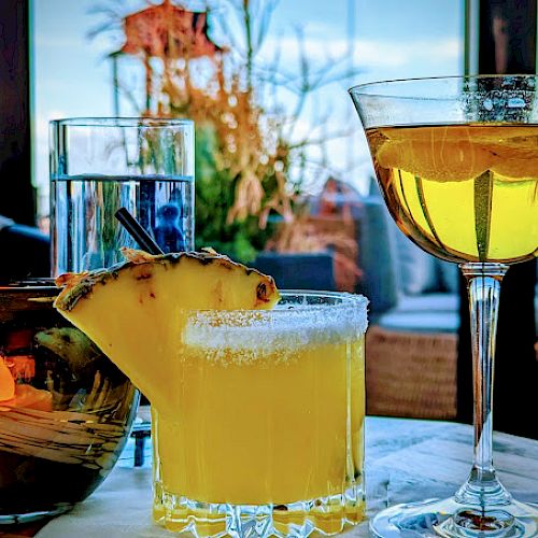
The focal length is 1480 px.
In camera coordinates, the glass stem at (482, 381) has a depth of 23 in.
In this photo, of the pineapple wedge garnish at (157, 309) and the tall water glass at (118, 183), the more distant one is the tall water glass.
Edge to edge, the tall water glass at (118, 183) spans 3 in.
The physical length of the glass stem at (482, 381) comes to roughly 4 in.
